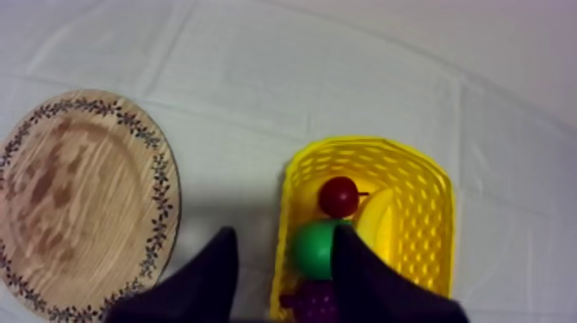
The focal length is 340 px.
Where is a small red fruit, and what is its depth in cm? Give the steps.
Pixel: (339, 191)
Edges: (318, 197), (358, 197)
Span in pixels = 358 - 318 = 40 px
Real span: about 4.4 cm
Depth = focal length * real span / span in pixels = 340 * 4.4 / 40 = 37.4 cm
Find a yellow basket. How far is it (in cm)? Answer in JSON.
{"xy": [383, 164], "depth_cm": 36.1}
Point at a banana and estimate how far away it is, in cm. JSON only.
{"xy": [375, 210], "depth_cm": 39.2}
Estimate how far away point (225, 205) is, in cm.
37.7
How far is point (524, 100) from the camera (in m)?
0.50
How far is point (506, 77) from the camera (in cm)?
47.1
